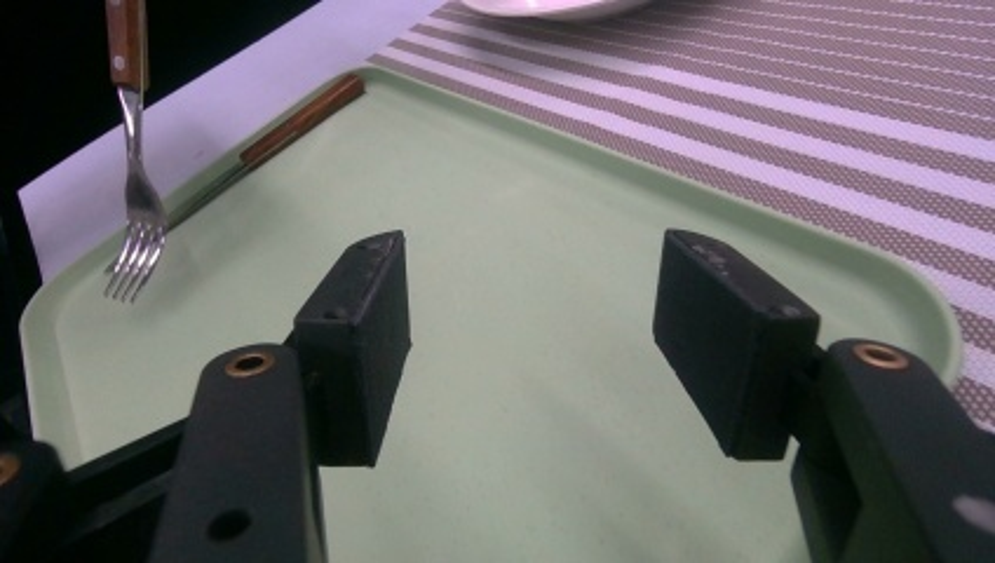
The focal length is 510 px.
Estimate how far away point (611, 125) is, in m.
0.265
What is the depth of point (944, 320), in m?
0.145
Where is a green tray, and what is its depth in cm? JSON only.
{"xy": [554, 463], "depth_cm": 16.2}
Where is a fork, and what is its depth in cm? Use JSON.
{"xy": [130, 270], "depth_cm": 28.8}
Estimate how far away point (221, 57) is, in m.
0.522
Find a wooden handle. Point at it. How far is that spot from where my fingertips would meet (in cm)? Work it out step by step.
Where the fingertips would meet: at (536, 320), depth ≈ 11.2 cm
Wooden handle: at (346, 87), depth ≈ 35.1 cm
Ahead = object depth − fingertip depth = 35.1 − 11.2 = 23.9 cm
Right of the fingertips ≈ -11.2 cm
Down from the fingertips ≈ -14.3 cm
Total distance = √(ahead² + right² + down²) = √(23.9² + (-11.2)² + (-14.3)²) = 30.0 cm
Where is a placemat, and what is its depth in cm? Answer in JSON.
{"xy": [813, 104], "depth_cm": 23.0}
